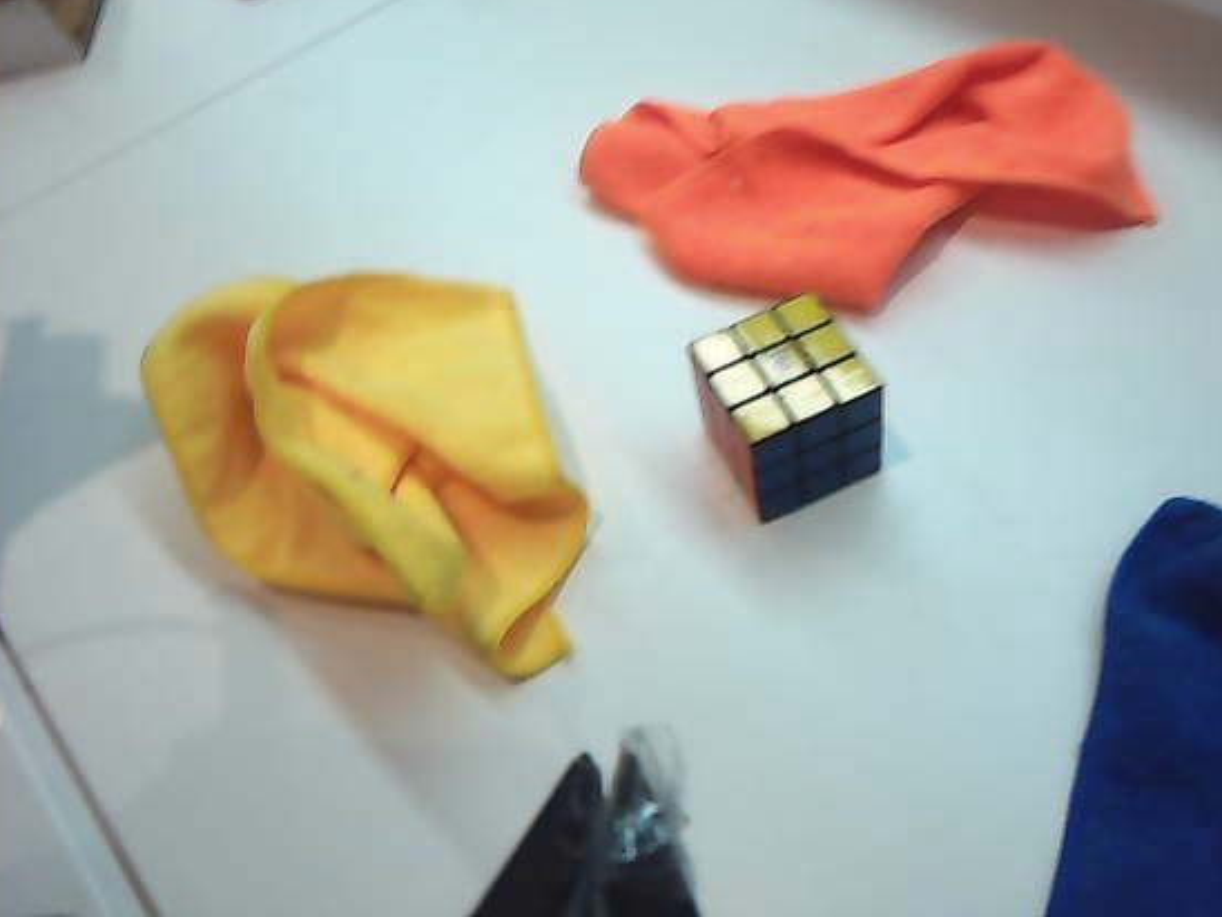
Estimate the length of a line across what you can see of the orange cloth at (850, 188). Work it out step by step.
True span ≈ 23.6 cm
Opposite edges: (640, 223), (1126, 144)
Span in pixels = √((1126 − 640)² + (223 − 144)²) = 492 px
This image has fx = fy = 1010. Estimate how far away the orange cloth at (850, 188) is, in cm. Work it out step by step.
Distance = focal length × true span ÷ span in pixels = 1010 × 23.6 ÷ 492 = 48.4 cm
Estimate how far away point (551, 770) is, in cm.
36.0
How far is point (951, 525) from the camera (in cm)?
40.2
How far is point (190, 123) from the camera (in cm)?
63.7
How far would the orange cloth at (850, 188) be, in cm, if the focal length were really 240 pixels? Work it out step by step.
Distance = focal length × true span ÷ span in pixels = 240 × 23.6 ÷ 492 = 11.5 cm
